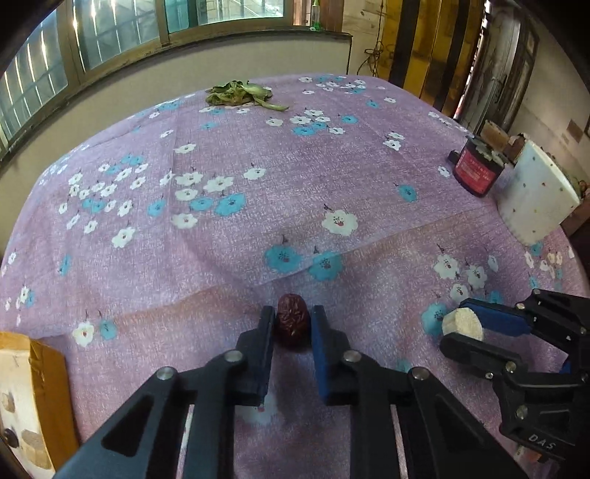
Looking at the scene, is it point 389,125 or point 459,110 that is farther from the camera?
point 459,110

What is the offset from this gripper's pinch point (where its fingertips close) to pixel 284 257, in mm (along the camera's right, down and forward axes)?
(-4, -32, 17)

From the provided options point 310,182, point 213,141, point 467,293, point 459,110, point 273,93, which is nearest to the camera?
point 467,293

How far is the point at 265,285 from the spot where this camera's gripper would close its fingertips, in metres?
0.02

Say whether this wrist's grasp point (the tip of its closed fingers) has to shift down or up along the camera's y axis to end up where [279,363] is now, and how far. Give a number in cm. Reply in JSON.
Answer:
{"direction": "down", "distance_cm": 2.4}

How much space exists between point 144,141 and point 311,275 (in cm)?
30.0

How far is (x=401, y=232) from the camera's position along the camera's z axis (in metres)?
0.16

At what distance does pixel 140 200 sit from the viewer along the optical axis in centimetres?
18.0

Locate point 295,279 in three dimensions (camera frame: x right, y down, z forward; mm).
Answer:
(3, 16, 139)

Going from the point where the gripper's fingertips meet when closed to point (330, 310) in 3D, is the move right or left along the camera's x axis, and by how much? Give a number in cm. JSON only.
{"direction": "right", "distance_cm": 2.3}

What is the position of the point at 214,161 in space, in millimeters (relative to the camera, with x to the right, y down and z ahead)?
(-78, -93, 207)

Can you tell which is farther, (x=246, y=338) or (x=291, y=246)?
(x=291, y=246)

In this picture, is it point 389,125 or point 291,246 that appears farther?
point 389,125

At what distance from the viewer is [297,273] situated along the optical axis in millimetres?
142

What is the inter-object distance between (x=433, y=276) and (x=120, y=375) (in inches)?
9.01

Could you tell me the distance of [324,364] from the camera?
0.249 feet

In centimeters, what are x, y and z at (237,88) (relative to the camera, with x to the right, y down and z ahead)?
(-8.4, -25.8, 27.8)

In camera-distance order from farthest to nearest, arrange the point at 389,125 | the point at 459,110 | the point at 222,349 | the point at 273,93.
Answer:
the point at 459,110 > the point at 273,93 > the point at 389,125 > the point at 222,349

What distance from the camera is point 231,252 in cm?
14.9

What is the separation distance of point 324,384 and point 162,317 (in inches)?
4.21

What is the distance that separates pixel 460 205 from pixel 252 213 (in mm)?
208

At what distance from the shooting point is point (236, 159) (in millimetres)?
207

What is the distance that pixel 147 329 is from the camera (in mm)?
118

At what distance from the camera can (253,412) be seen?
9.7 cm

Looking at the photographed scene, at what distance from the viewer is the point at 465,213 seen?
0.18m

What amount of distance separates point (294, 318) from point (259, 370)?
43 millimetres

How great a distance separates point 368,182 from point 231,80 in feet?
3.26
